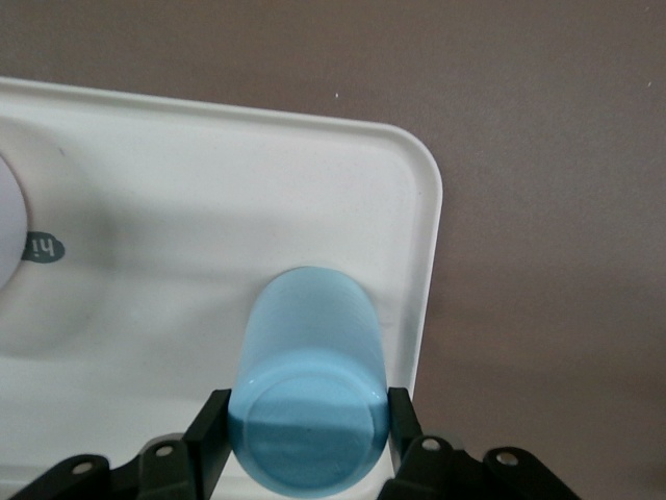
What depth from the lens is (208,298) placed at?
211 mm

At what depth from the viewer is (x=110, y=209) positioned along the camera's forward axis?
20.0 cm

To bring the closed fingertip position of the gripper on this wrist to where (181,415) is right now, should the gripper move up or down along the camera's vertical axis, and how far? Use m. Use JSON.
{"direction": "down", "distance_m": 0.026}

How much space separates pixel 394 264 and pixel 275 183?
0.075 meters

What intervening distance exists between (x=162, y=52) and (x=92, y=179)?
0.232 ft

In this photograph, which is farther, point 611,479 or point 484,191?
point 611,479

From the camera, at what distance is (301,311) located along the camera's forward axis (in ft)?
0.547

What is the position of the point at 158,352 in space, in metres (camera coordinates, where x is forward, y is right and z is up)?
(0.215, -0.095, -0.052)

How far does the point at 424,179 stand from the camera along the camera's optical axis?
207mm

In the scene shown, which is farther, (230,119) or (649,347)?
(649,347)

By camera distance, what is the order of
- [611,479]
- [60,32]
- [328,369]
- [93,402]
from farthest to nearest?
[611,479] → [93,402] → [60,32] → [328,369]

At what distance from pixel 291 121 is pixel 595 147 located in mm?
161

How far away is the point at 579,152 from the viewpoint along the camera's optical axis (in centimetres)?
21.3

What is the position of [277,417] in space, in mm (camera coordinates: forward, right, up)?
(133, -20, -54)

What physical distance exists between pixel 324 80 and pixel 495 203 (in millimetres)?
109

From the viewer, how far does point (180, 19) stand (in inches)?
7.49

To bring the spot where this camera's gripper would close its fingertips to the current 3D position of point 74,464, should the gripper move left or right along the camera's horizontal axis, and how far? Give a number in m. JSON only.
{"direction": "left", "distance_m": 0.058}

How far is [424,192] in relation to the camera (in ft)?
0.682

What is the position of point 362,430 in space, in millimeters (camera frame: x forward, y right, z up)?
(135, 9, -59)

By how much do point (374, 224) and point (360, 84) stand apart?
0.070 meters

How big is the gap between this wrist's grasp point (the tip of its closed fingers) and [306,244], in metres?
0.081

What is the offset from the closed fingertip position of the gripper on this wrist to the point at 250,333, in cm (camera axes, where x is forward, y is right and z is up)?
(1.1, -2.7, 2.8)

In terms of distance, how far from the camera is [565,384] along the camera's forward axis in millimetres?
234

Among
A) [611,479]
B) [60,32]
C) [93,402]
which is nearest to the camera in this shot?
[60,32]

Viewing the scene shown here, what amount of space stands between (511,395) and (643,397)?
0.269 feet

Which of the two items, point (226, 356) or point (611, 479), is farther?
point (611, 479)

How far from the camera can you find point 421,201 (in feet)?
0.685
